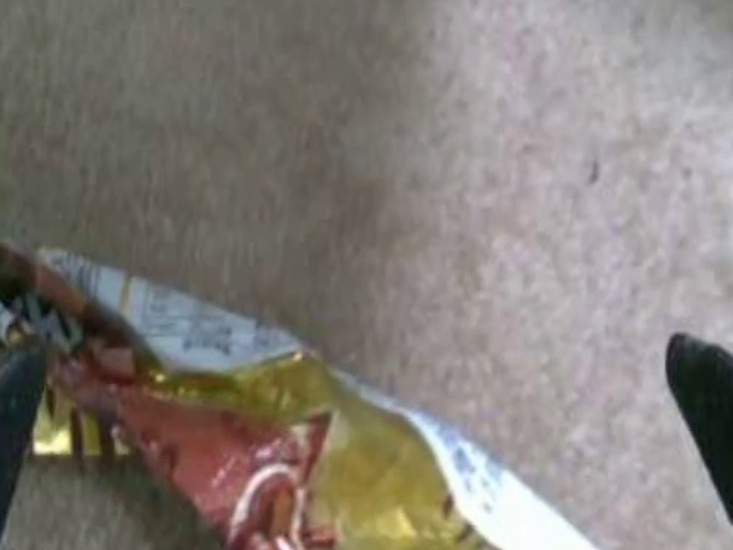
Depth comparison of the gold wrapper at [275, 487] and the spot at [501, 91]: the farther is the spot at [501, 91].
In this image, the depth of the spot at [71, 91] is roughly 222 millimetres.
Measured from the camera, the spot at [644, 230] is 298 millimetres away.
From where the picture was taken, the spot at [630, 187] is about 305 millimetres away.
